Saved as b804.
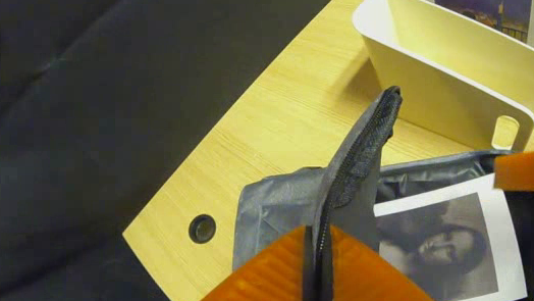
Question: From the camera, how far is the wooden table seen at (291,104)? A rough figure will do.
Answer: ~587 millimetres

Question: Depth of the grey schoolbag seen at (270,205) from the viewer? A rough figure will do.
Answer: ~461 millimetres

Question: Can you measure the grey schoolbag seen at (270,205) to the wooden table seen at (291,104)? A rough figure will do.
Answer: ~227 millimetres

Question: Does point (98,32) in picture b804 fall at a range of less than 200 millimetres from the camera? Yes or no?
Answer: no

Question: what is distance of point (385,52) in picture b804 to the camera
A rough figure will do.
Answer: ~340 millimetres

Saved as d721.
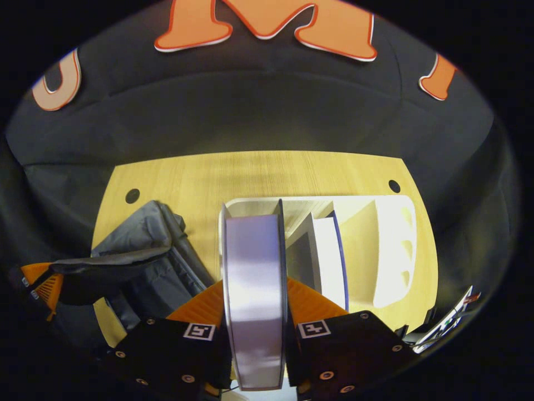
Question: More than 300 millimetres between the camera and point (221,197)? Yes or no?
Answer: yes

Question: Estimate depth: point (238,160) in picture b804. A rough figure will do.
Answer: ~579 millimetres

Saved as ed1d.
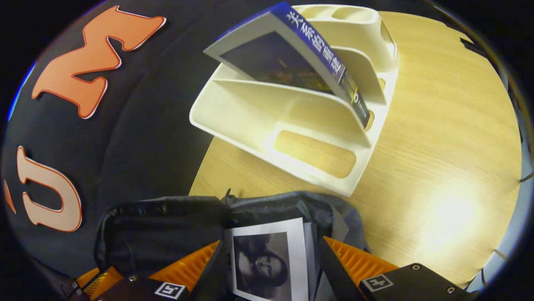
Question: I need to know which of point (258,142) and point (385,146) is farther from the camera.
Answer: point (258,142)

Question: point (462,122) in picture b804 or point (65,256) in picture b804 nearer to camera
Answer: point (462,122) in picture b804

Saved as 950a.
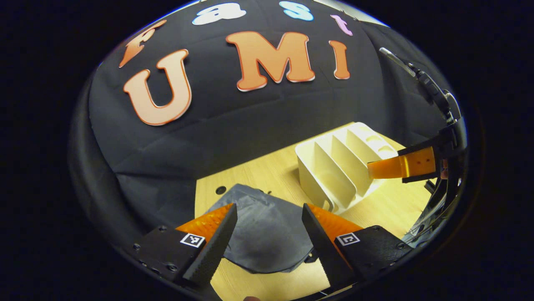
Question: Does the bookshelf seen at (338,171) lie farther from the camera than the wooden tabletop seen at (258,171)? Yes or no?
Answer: no

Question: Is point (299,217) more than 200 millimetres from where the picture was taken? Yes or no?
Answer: yes

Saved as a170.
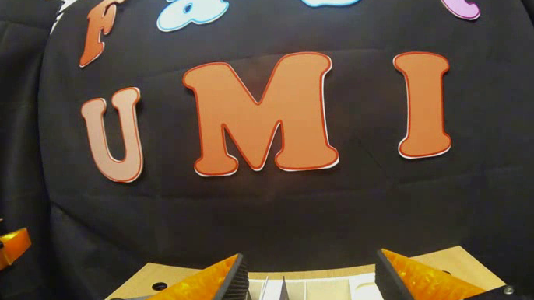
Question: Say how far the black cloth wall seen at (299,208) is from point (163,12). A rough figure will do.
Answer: ~732 millimetres

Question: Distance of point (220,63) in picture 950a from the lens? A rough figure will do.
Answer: ~355 millimetres

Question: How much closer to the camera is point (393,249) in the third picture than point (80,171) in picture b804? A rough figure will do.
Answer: 295 millimetres

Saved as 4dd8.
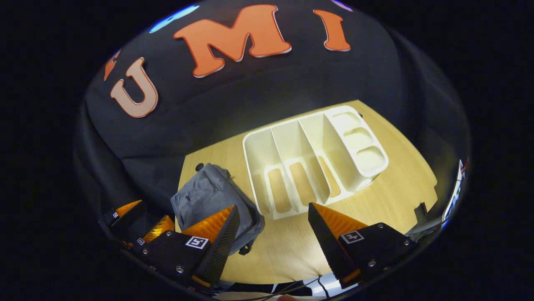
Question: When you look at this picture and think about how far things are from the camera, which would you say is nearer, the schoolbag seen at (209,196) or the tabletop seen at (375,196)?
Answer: the tabletop

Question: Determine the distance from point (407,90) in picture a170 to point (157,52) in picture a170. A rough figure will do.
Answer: ~661 millimetres

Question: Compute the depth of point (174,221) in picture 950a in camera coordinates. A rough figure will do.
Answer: ~591 millimetres

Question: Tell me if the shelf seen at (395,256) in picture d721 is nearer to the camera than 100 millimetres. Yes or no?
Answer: no

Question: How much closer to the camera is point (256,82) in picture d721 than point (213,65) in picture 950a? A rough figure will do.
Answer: 85 millimetres

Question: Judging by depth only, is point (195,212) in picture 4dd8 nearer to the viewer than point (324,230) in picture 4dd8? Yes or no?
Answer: no

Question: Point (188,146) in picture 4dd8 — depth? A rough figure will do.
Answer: ~644 millimetres

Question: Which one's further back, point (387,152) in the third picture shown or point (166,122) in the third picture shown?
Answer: point (166,122) in the third picture shown

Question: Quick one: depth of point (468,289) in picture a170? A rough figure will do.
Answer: ~64 millimetres

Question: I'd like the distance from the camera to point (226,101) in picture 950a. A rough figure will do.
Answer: ~466 millimetres

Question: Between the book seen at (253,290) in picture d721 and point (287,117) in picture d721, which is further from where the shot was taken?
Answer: point (287,117) in picture d721

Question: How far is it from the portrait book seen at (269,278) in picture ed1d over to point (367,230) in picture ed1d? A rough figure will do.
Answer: ~167 millimetres

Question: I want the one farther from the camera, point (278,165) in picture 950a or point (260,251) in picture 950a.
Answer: point (278,165) in picture 950a

